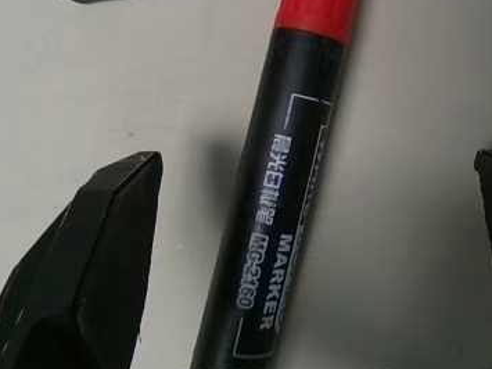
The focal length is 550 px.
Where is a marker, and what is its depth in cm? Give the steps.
Location: (262, 243)
Opposite edges: (248, 130), (324, 148)
Apparent size = √((324 - 248)² + (148 - 130)²) = 78 px
Real size ≈ 1.8 cm
Depth = focal length × real size / apparent size = 550 × 1.8 / 78 = 12.7 cm
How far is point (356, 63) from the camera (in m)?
0.130
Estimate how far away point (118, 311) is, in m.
0.090
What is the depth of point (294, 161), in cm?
12.2
